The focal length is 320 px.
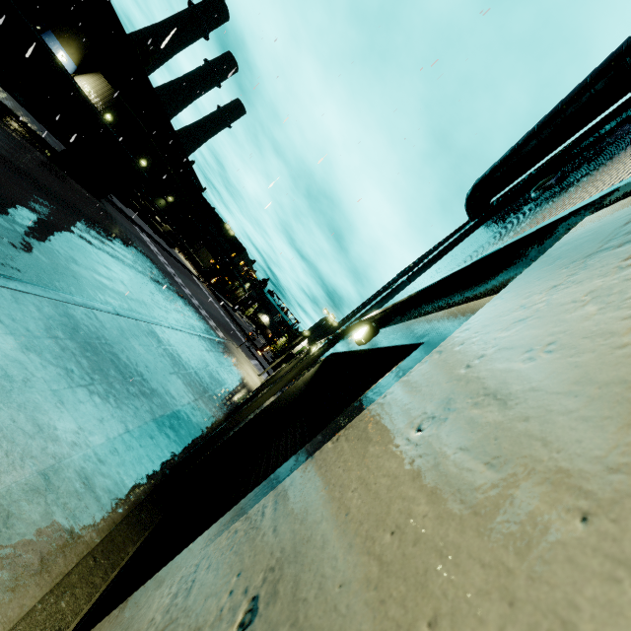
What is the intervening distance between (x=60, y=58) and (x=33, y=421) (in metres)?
40.5

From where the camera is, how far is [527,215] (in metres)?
4.26

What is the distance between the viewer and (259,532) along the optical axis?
83cm

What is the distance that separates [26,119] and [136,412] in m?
23.2

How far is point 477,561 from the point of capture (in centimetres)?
36

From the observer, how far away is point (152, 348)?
444 inches

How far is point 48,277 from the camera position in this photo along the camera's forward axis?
8844mm

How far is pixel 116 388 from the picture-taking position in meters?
7.40

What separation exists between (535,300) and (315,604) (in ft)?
2.96

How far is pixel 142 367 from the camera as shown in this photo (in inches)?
372

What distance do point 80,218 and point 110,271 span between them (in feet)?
14.0

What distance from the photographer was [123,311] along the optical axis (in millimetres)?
11281

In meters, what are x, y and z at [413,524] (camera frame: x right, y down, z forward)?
(0.15, 0.32, 0.48)

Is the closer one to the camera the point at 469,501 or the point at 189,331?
the point at 469,501

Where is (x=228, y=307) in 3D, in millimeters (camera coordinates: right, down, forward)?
(-21624, -2077, 78188)

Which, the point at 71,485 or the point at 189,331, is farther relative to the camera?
the point at 189,331

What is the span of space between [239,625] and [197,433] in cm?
1021

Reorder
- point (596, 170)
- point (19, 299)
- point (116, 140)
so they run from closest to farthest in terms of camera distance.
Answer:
point (596, 170) → point (19, 299) → point (116, 140)

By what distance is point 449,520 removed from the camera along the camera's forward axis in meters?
0.44

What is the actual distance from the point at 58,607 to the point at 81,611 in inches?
11.5

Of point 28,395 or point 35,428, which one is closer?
point 35,428

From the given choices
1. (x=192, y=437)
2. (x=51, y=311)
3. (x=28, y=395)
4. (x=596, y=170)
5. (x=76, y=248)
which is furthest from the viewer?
(x=76, y=248)

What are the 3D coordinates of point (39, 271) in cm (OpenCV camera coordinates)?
(-755, -120, 864)
